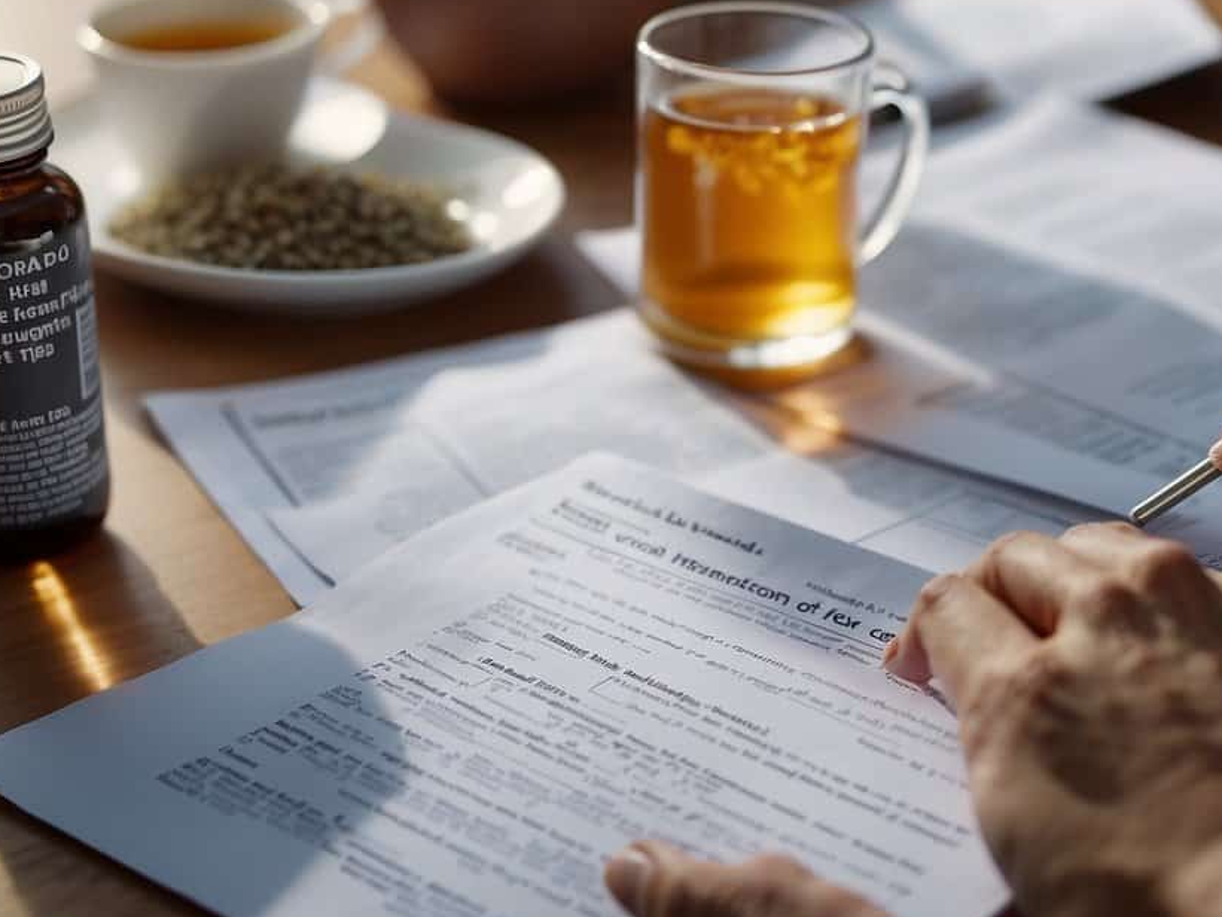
Camera-to-white plate range in cm? Leave out the unit. -> 109.9
How far back from the lens is the clear glass mug in cm? Leave out the unit. -> 94.5
What is the distance between the camera and the white ceramic teacup in cm? Leave out the unit. -> 103.9
what is distance of the terracotta plant pot at x=521, y=9 to the camera
I need it in cm. Leave out the unit. -> 112.7
Find the depth of point x=692, y=518. I need it in cm. Leave out the unit. -> 86.4
Of point x=975, y=399 and point x=917, y=730, which one is farther from the camera? -> point x=975, y=399
Point x=688, y=188 — depth in cm? Leave out the unit. -> 95.5
Judging from the image, how far is the clear glass mug at x=762, y=179 from point x=688, y=188 in cm? Leave out the unit. -> 2.6
